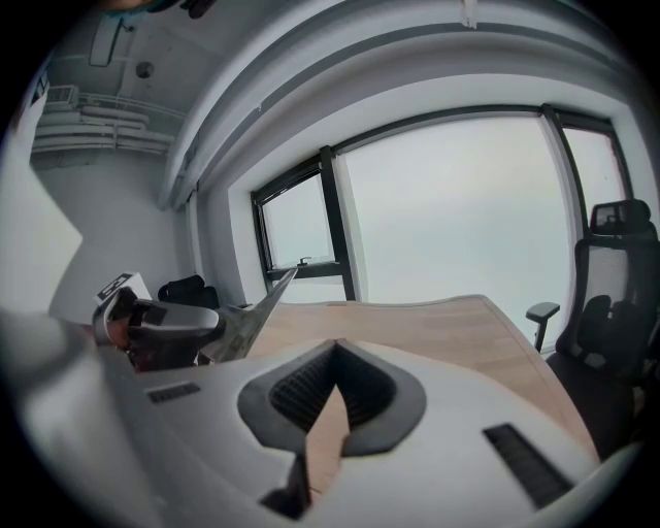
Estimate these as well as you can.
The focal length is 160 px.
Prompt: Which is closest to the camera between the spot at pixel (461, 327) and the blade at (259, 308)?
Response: The blade at (259, 308), it seems.

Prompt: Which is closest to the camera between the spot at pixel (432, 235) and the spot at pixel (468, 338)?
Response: The spot at pixel (468, 338), it seems.

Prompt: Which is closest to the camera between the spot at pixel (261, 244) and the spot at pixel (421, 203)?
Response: The spot at pixel (421, 203), it seems.

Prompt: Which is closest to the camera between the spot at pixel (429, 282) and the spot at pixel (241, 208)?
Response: The spot at pixel (429, 282), it seems.

